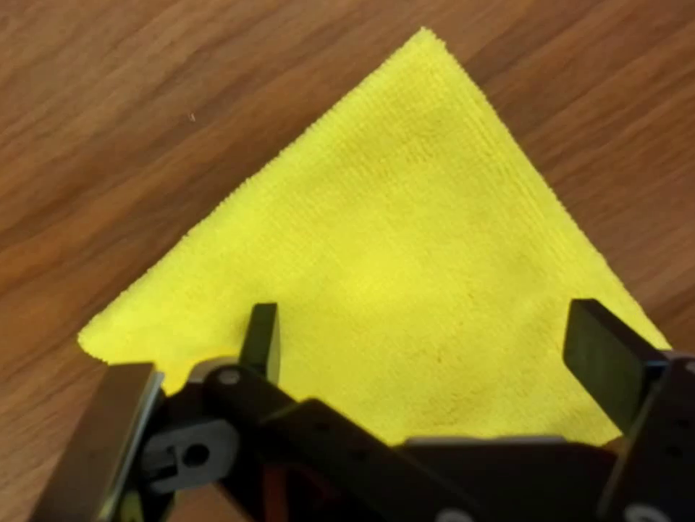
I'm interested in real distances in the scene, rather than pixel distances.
**Question:** Compute the norm of the vector from the point at [346, 134] to the point at [524, 279].
**Answer:** About 7.5 cm

**Question:** Can you tell how far the point at [156, 76] is from the camera?
**Answer:** About 16.8 cm

**Question:** Work out whether the point at [53, 387] or the point at [366, 132] is the more distant one.
**Answer:** The point at [53, 387]

